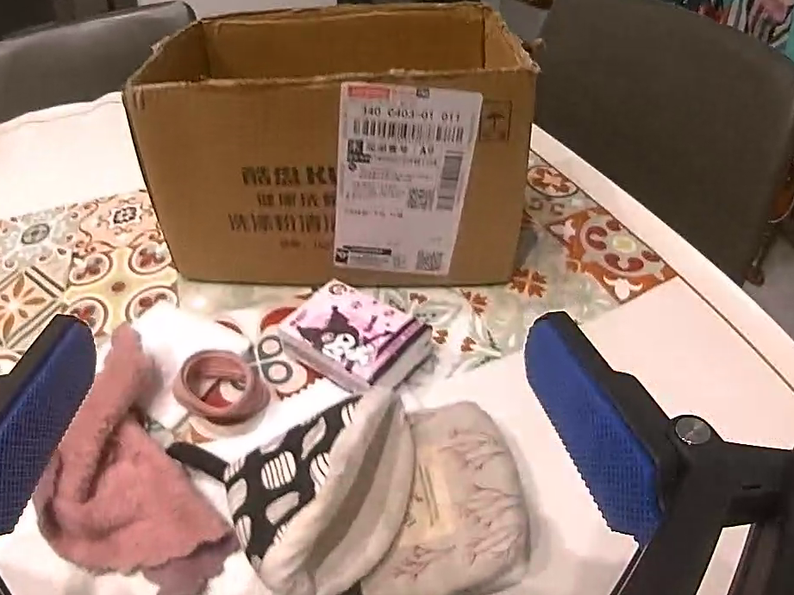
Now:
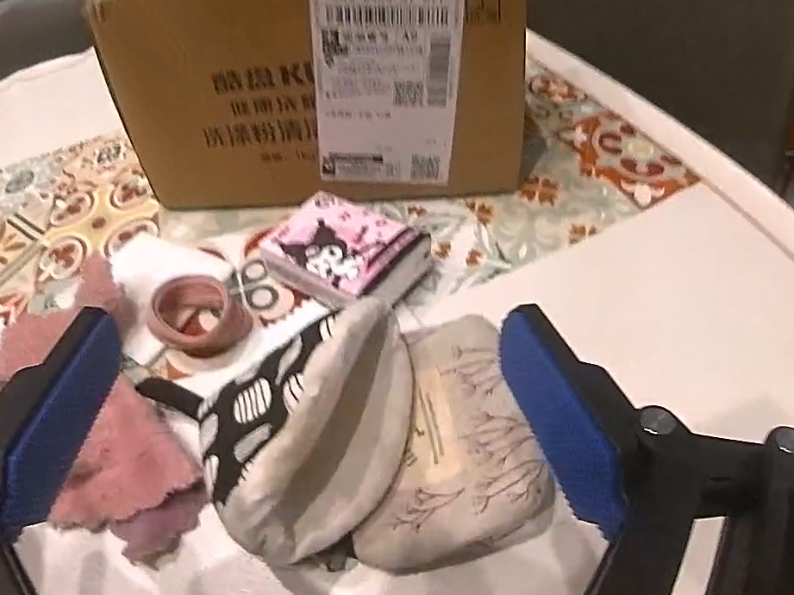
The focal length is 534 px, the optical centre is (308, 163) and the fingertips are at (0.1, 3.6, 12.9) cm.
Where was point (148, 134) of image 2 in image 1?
[176, 214]
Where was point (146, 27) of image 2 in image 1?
[183, 120]
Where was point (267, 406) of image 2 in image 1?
[293, 476]
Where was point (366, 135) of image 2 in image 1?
[379, 231]
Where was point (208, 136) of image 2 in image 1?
[233, 221]
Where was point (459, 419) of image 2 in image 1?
[453, 489]
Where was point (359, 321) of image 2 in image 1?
[376, 409]
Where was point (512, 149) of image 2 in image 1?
[508, 247]
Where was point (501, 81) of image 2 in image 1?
[504, 190]
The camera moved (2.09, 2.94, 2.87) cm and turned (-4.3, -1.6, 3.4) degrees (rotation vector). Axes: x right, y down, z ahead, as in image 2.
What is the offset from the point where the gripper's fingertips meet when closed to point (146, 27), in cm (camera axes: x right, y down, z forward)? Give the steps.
Match in image 1: (183, 120)
Lens distortion: too large to triangulate
Depth ≈ 26.3 cm
Right of the camera ≈ -8.5 cm
Down from the camera ≈ -7.1 cm
From the fingertips = (right, down, depth) − fingertips = (-8.5, -7.1, 26.3) − (0.1, 3.6, 12.9) = (-8.6, -10.7, 13.4) cm
Between the fingers? no
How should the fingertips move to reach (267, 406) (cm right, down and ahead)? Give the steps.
Match in image 1: (293, 476)
Lens distortion: noticeable, but triangulation still works here
With the camera's turn undone = (293, 476) rotated by (4.3, 1.6, -3.4) degrees = (325, 424)
Shift in x = 325 − 267 = 58 px
Pixels from centre = 325 − 308 = 17 px
Depth = (focal length × move right − pixels from centre × move ahead) ÷ shift = (534 × 2.09 − 17 × 2.87) ÷ 58 = (1116.06 − 48.79) ÷ 58 = 1067.27 ÷ 58 = 18.4 cm
Right of the camera ≈ -1.5 cm
Down from the camera ≈ 9.1 cm
From the fingertips = (right, down, depth) − fingertips = (-1.5, 9.1, 18.4) − (0.1, 3.6, 12.9) = (-1.6, 5.5, 5.5) cm
Between the fingers? no
